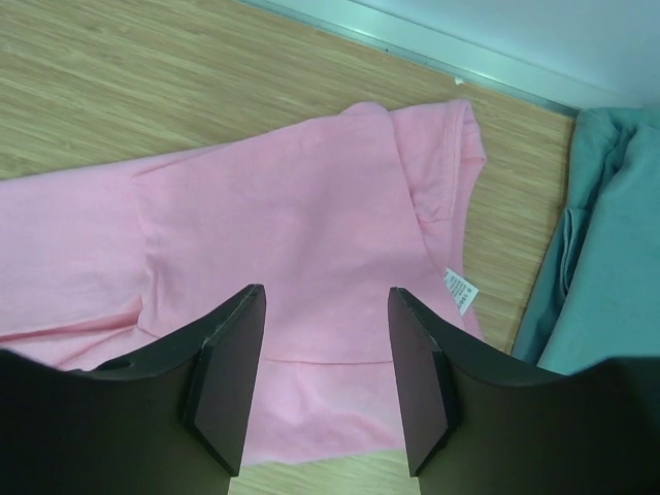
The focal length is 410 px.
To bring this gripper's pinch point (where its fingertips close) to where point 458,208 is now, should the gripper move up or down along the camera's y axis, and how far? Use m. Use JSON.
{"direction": "up", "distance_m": 0.046}

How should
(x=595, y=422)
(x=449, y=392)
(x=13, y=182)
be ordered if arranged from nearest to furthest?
1. (x=595, y=422)
2. (x=449, y=392)
3. (x=13, y=182)

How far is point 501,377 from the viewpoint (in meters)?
0.067

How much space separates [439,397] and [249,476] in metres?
0.254

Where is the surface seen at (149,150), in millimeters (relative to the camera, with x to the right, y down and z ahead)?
(-129, -69, 284)

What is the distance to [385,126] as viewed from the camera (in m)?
0.290

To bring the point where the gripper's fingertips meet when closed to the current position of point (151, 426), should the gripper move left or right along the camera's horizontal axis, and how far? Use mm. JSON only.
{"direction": "left", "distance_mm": 24}

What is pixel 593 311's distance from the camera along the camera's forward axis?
25.7cm

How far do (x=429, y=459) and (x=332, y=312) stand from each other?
199mm

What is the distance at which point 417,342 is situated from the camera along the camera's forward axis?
0.333 feet

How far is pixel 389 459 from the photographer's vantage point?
0.286 metres

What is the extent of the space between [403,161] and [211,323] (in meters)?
0.220

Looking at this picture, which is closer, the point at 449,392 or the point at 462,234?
the point at 449,392

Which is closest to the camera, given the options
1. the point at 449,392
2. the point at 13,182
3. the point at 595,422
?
the point at 595,422

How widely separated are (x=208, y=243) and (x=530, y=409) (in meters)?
0.261

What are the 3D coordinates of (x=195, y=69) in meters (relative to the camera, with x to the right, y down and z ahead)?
(-0.097, -0.127, 0.287)

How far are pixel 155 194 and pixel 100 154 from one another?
0.158 feet

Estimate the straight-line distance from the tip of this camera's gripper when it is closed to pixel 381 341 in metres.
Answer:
0.152

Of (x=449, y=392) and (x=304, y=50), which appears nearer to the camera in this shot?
(x=449, y=392)

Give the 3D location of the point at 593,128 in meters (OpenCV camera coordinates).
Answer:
(0.184, -0.084, 0.281)

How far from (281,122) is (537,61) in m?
0.201

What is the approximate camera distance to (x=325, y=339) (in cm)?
28.6

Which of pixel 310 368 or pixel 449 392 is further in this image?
pixel 310 368

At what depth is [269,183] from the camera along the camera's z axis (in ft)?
0.940

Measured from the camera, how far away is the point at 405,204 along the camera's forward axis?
0.952 ft

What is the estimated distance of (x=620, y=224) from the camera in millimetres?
265

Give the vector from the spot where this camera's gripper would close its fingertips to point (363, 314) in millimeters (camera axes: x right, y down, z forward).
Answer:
(25, 30, 138)
